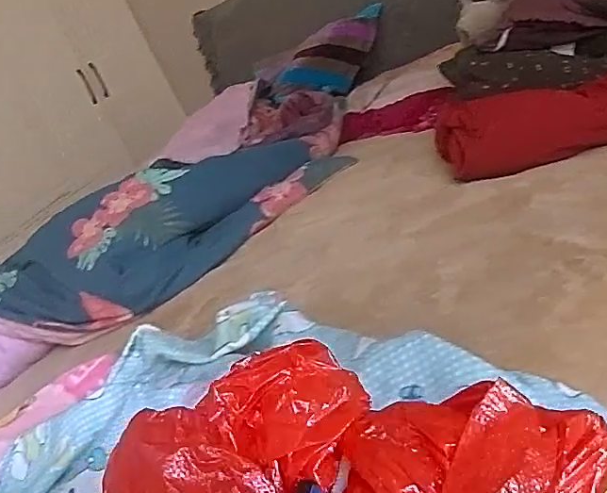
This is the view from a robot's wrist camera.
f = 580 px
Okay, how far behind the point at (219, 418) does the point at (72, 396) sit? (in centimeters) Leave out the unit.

57.3

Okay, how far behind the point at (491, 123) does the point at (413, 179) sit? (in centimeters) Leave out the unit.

17.5

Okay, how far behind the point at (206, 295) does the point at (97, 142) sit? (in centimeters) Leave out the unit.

204.1

